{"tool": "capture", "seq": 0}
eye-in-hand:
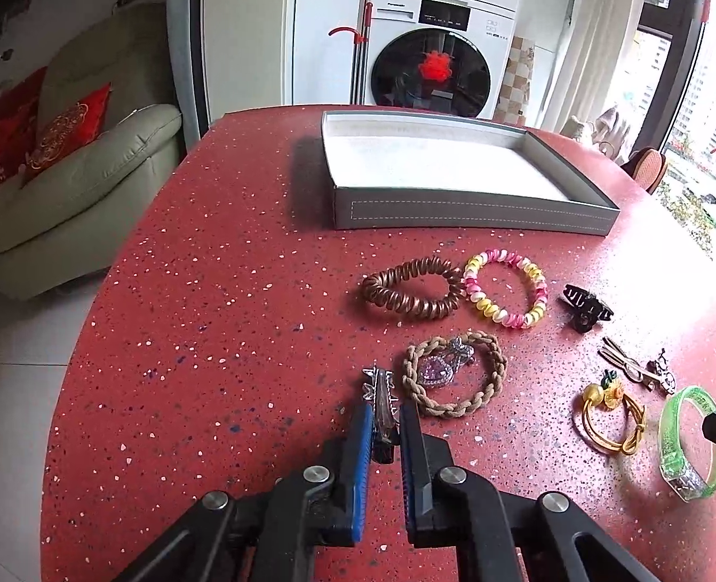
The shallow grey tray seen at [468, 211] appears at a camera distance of 23.8 cm.
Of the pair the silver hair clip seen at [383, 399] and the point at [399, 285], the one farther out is the point at [399, 285].
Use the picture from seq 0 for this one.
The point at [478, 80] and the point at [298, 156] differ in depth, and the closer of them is the point at [298, 156].
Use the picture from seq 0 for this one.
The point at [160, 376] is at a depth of 17.3 cm.
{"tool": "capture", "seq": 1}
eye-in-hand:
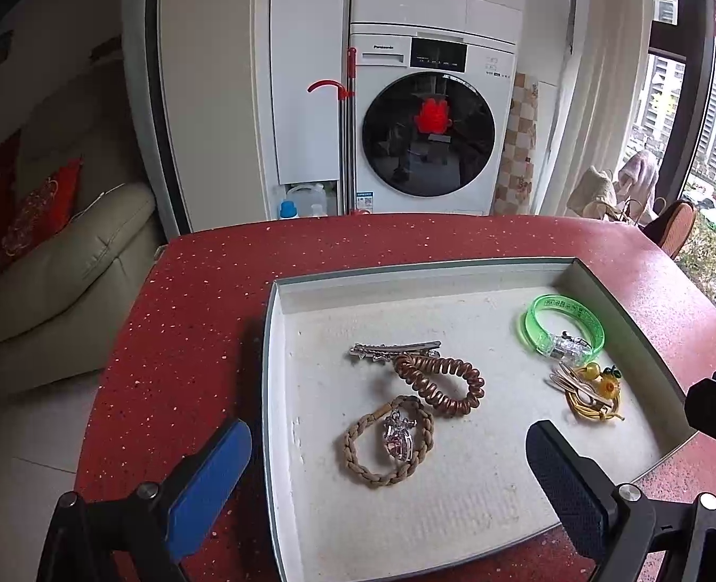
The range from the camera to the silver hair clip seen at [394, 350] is 22.9 cm.
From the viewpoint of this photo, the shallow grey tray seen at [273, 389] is 19.2 cm away.
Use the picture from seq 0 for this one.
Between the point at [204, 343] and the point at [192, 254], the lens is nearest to the point at [204, 343].
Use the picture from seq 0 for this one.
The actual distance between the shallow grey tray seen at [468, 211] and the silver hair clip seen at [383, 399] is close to 16.7 cm.
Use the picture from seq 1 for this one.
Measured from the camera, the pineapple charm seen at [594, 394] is 19.0 cm away.
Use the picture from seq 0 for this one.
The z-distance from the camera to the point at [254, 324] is 19.4 cm.
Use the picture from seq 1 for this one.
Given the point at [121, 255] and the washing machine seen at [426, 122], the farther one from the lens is the washing machine seen at [426, 122].
